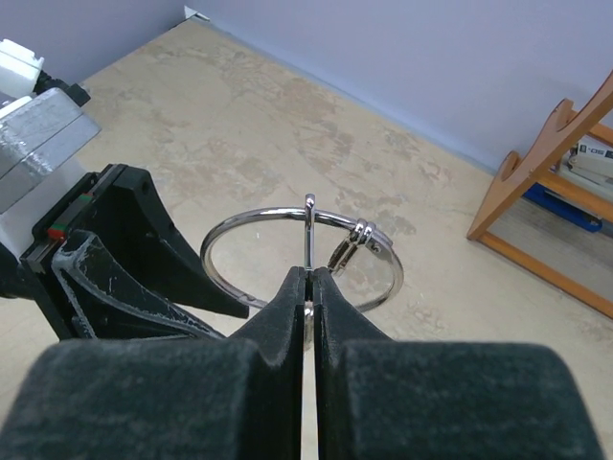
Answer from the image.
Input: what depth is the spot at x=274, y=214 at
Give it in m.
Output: 0.149 metres or so.
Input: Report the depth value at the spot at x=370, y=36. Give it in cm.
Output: Approximately 61.7 centimetres.
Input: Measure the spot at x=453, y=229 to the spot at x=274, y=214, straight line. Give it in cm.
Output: The distance is about 46.8 centimetres.
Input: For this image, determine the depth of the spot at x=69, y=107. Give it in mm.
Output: Close to 152 millimetres.
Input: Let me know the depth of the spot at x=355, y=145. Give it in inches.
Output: Estimated at 24.7 inches.
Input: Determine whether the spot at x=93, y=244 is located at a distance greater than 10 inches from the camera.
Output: no
